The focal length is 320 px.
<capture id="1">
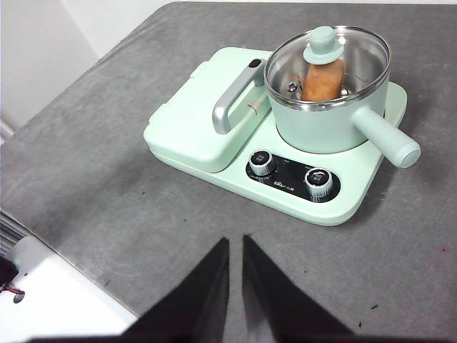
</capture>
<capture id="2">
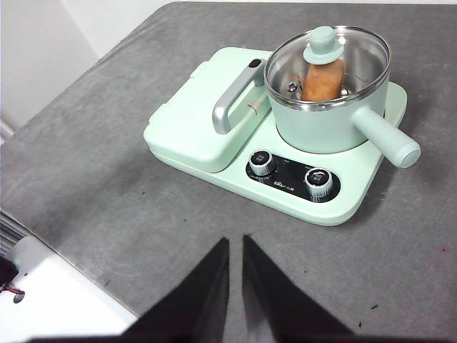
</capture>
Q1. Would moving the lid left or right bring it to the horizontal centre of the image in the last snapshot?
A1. Left.

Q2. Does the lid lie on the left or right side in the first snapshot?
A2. Right.

